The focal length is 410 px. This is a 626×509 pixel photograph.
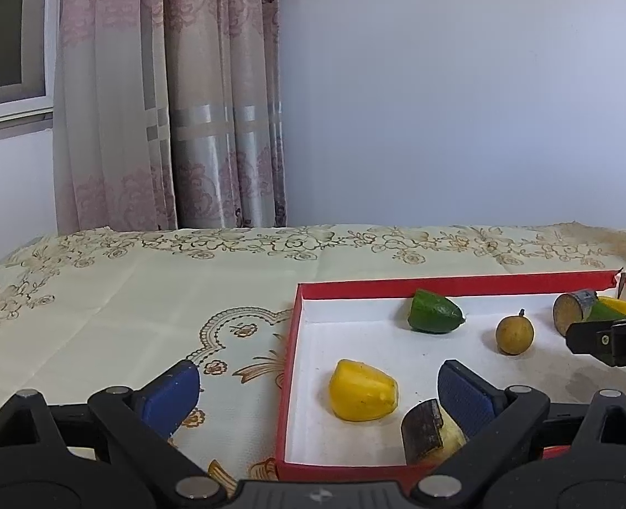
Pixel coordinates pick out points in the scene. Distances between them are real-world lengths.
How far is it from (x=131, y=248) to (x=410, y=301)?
36.6cm

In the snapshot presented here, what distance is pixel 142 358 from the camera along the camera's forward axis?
0.292 m

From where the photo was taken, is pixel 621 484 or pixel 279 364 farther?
pixel 279 364

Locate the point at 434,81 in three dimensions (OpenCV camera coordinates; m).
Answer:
(0.326, -0.472, 1.020)

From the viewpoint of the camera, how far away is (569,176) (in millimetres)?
928

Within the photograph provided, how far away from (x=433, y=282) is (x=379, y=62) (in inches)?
36.85

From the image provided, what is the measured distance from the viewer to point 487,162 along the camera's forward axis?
3.370 ft

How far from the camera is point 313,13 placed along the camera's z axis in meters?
1.095

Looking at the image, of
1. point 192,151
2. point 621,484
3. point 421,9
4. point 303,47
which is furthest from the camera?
point 303,47

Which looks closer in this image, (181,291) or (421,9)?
(181,291)

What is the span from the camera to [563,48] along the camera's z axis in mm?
809

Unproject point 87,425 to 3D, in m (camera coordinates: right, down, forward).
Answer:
(-0.055, 0.041, 0.083)

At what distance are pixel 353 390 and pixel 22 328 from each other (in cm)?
32.4

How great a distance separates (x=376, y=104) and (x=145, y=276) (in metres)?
0.897

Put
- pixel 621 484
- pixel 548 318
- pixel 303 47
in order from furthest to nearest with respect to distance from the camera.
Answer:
pixel 303 47 > pixel 548 318 > pixel 621 484

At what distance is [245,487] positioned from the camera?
0.058m

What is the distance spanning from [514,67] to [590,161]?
31.6cm

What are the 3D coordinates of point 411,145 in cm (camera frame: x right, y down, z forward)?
(27.3, -30.5, 110.8)

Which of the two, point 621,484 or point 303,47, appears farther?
point 303,47

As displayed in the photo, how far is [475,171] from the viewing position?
1.051m

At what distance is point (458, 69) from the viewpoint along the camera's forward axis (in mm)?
977

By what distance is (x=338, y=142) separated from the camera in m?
1.203

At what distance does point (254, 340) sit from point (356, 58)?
3.330ft
